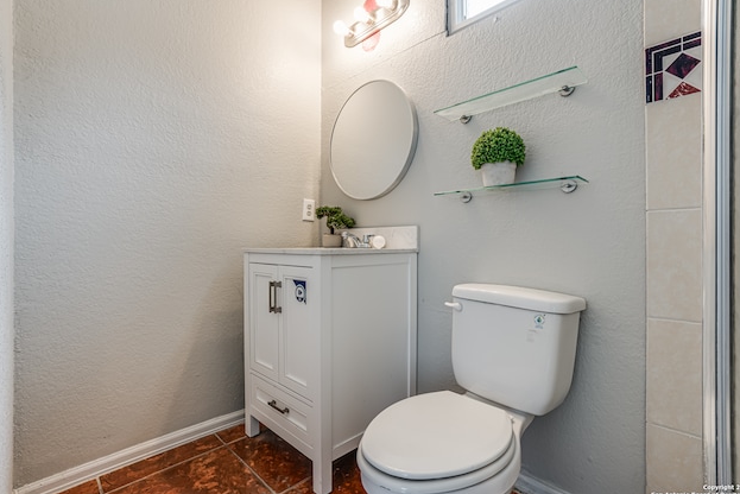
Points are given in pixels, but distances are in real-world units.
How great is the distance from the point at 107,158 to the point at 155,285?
51 centimetres

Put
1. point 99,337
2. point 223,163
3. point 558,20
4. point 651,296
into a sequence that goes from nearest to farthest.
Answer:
1. point 651,296
2. point 558,20
3. point 99,337
4. point 223,163

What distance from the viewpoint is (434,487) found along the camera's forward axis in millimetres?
746

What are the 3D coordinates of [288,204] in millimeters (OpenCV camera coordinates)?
(-426, -219, 1818)

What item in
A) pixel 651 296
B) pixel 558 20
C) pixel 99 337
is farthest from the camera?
pixel 99 337

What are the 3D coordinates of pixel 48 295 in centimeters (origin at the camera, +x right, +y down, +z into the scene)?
(-110, 16, 120)

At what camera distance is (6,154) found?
3.06 feet

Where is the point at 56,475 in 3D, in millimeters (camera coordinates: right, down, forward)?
(-1084, 791, 1222)

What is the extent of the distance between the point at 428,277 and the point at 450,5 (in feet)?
3.62

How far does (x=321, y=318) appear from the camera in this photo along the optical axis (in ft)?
3.83

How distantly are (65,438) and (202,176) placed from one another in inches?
42.7

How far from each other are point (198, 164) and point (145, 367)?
2.83 ft

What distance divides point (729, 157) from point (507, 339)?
2.25 feet

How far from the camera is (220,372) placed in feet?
5.27

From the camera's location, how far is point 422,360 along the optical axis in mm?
1487

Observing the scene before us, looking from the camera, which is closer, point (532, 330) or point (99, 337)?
point (532, 330)

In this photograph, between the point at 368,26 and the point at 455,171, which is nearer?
the point at 455,171

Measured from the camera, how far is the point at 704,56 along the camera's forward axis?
566 mm

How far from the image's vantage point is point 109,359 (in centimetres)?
133

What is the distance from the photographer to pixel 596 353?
1035mm

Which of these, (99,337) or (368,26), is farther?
(368,26)

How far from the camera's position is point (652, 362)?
3.03 ft

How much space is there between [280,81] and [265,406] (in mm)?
1544
